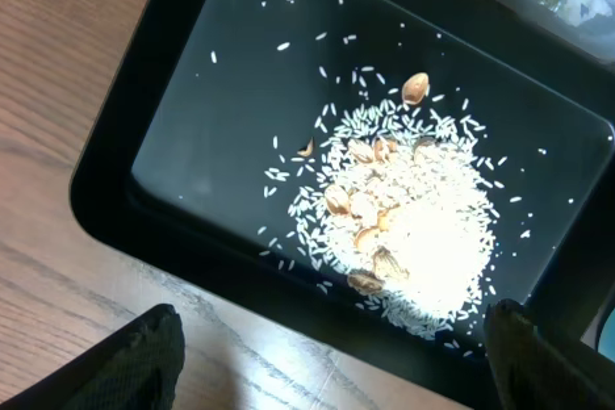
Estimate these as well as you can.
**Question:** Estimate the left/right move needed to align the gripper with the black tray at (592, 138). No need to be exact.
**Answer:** 6 inches right

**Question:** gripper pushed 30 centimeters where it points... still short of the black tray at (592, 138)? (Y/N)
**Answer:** N

